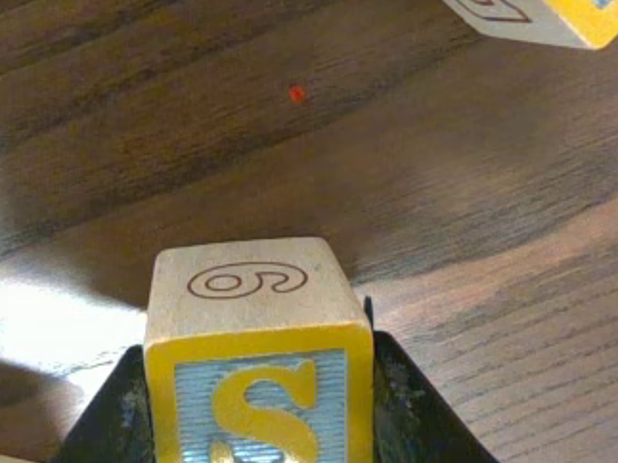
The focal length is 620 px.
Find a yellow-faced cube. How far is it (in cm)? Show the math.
Location: (259, 328)
Edges: (148, 378), (370, 376)
Span in pixels = sqrt((370 - 148)**2 + (378 - 376)**2) = 222 px
Physical span ~ 2.9 cm
Distance = focal length * physical span / span in pixels = 620 * 2.9 / 222 = 8.1 cm
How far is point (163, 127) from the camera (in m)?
0.101
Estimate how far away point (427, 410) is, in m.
0.069
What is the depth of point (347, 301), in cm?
8.7
